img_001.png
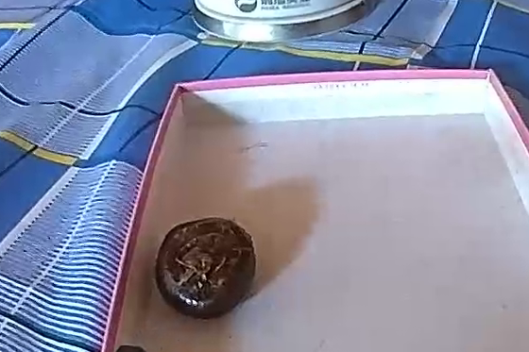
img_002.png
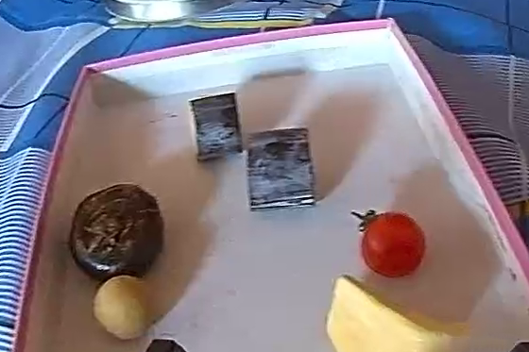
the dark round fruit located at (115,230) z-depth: 22.7 cm
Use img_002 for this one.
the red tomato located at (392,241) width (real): 2.6 cm
